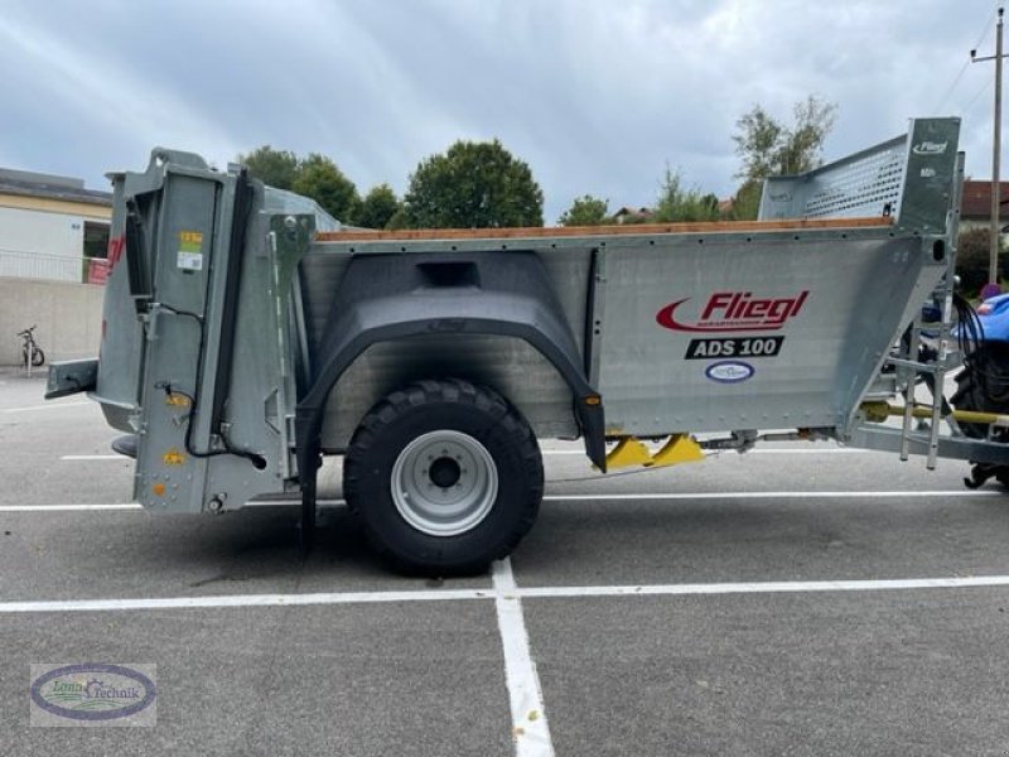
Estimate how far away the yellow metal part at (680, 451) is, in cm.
487.1
